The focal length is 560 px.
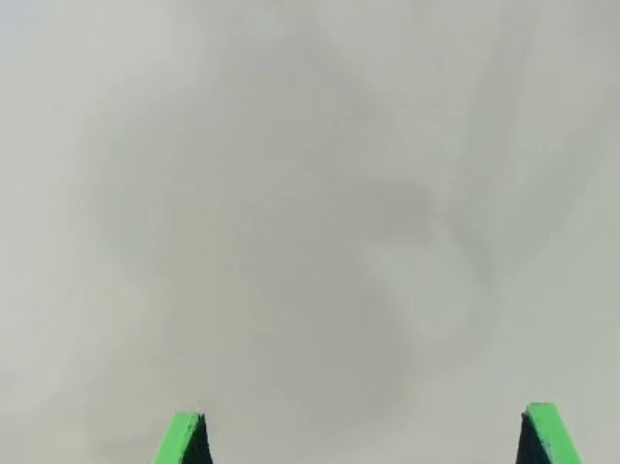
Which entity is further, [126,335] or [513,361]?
[126,335]

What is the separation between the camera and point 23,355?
1.099ft

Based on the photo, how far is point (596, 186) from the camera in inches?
10.93

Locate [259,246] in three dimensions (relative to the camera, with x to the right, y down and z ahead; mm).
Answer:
(-28, 8, 307)

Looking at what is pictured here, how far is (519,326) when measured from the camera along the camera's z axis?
0.287 m

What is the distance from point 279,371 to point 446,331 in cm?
9.6

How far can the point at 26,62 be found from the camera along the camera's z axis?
1.076 feet

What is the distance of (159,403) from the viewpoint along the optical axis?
32.0cm

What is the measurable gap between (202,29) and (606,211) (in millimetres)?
252

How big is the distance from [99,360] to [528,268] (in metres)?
0.260

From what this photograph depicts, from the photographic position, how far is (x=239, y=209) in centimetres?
30.8

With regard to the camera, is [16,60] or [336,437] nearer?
[336,437]

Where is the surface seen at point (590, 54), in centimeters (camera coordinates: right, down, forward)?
(15.4, -10.3, 27.5)

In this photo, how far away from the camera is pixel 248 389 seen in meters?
0.311

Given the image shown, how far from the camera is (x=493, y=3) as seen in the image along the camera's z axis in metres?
0.283

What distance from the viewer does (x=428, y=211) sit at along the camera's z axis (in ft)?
0.960

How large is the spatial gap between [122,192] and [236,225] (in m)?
0.074

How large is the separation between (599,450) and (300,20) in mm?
305

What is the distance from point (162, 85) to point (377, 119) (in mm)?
127

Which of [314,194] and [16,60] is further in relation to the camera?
[16,60]

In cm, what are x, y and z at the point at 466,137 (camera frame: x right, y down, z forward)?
(8.3, -5.1, 28.8)
